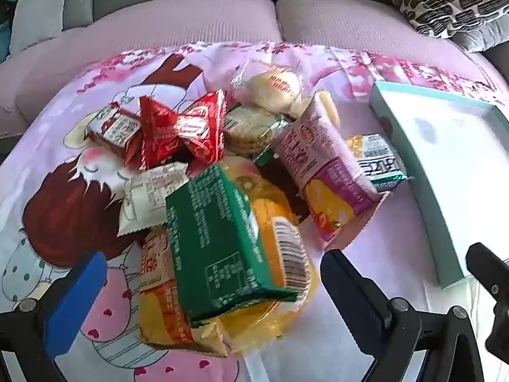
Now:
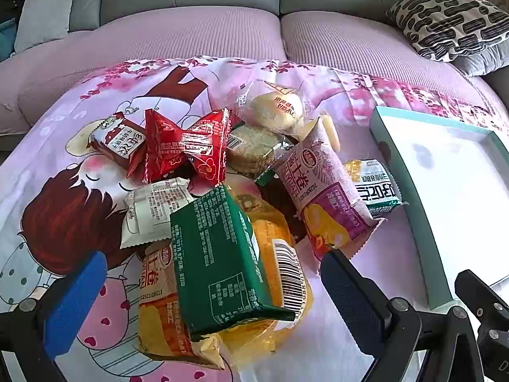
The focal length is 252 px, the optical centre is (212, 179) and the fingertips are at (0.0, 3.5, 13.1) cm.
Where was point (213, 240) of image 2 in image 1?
[208, 220]
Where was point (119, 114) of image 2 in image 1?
[114, 103]
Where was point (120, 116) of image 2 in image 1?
[115, 106]
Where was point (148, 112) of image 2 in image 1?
[142, 98]
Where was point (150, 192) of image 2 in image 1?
[148, 178]
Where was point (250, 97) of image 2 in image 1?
[245, 78]
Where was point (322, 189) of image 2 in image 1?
[322, 164]
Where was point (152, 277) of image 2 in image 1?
[150, 263]
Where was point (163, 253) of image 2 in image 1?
[161, 238]
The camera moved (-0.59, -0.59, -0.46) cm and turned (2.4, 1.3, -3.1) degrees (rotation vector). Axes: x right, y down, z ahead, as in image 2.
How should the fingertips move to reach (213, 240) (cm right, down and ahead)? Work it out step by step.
Match in image 1: (208, 220)
Lens distortion: small
Corrected for the turn = (208, 220) rotated by (-2.4, -1.3, 3.1) degrees = (200, 231)
Shift in x = 200 - 213 = -13 px
Pixels from centre = 200 - 212 = -12 px
Depth = (focal length · move right - pixels from centre · move ahead) / shift = (252 · (-0.59) - (-12) · (-0.46)) / (-13) = (-148.68 - 5.52) / (-13) = -154.2 / (-13) = 11.9 cm
Right of the camera = (x - centre x) · depth / focal length = (213 - 212) · 11.9 / 252 = 0.0 cm
Down from the camera = (y - centre y) · depth / focal length = (240 - 179) · 11.9 / 252 = 2.9 cm
Offset = (right, down, depth) - fingertips = (0.0, 2.9, 11.9) - (0.0, 3.5, 13.1) = (0.0, -0.6, -1.2) cm
Between the fingers? yes
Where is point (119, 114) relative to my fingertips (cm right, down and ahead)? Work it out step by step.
Match in image 1: (114, 103)
Lens distortion: too large to triangulate
Depth ≈ 26.7 cm
Right of the camera ≈ -10.6 cm
Down from the camera ≈ -7.4 cm
Offset = (right, down, depth) - fingertips = (-10.6, -7.4, 26.7) - (0.0, 3.5, 13.1) = (-10.6, -10.9, 13.6) cm
Between the fingers? no
